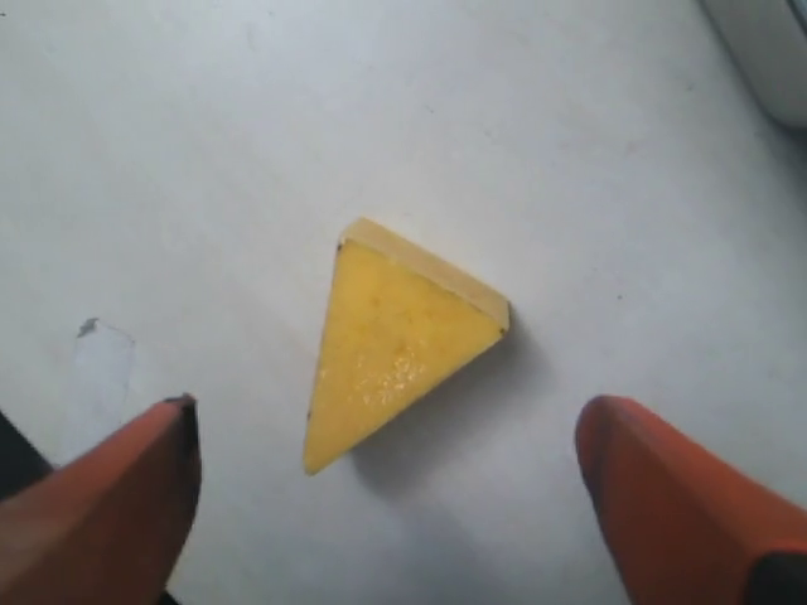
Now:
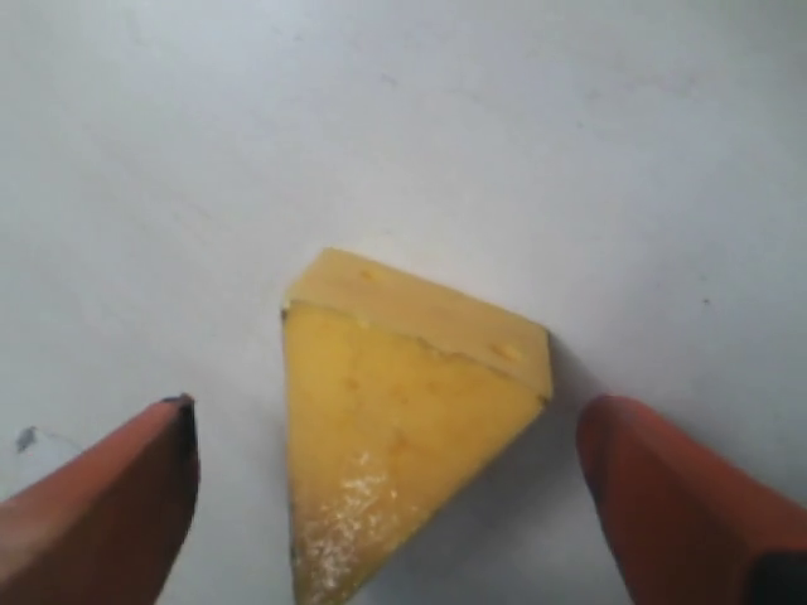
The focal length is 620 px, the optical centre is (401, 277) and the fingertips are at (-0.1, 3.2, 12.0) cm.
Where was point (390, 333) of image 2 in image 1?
[408, 272]
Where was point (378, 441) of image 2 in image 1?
[386, 344]
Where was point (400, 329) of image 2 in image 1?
[415, 270]
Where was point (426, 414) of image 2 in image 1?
[422, 330]
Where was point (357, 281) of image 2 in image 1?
[385, 239]
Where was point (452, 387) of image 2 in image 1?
[442, 315]
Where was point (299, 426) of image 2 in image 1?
[333, 325]
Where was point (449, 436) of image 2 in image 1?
[435, 348]
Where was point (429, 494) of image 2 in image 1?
[415, 386]
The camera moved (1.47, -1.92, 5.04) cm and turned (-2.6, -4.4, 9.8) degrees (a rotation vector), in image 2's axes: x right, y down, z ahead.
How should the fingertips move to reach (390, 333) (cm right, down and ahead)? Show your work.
In image 1: (408, 272)
Lens distortion: small
With the camera's turn undone = (408, 272) rotated by (2.6, 4.4, -9.8) degrees = (452, 239)
Parallax in y = 239 - 333 = -94 px
Pixels from centre = 239 - 277 = -38 px
Depth = (focal length * move down - pixels from centre * move ahead) / parallax = (620 * (-1.92) - (-38) * 5.04) / (-94) = (-1190.4 - (-191.52)) / (-94) = -998.88 / (-94) = 10.6 cm
Right of the camera = (x - centre x) * depth / focal length = (390 - 401) * 10.6 / 620 = -0.2 cm
Down from the camera = (y - centre y) * depth / focal length = (333 - 277) * 10.6 / 620 = 1.0 cm
Offset = (right, down, depth) - fingertips = (-0.2, 1.0, 10.6) - (-0.1, 3.2, 12.0) = (-0.1, -2.2, -1.4) cm
If I closed now, would that point be between the fingertips? no
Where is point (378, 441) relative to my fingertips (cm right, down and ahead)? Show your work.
In image 1: (386, 344)
Lens distortion: small
With the camera's turn undone = (386, 344) rotated by (2.6, 4.4, -9.8) degrees = (443, 313)
Parallax in y = 313 - 441 = -128 px
Pixels from centre = 313 - 277 = 36 px
Depth = (focal length * move down - pixels from centre * move ahead) / parallax = (620 * (-1.92) - 36 * 5.04) / (-128) = (-1190.4 - 181.44) / (-128) = -1371.84 / (-128) = 10.7 cm
Right of the camera = (x - centre x) * depth / focal length = (378 - 401) * 10.7 / 620 = -0.4 cm
Down from the camera = (y - centre y) * depth / focal length = (441 - 277) * 10.7 / 620 = 2.8 cm
Offset = (right, down, depth) - fingertips = (-0.4, 2.8, 10.7) - (-0.1, 3.2, 12.0) = (-0.3, -0.4, -1.3) cm
If I closed now, would that point be between the fingertips? yes
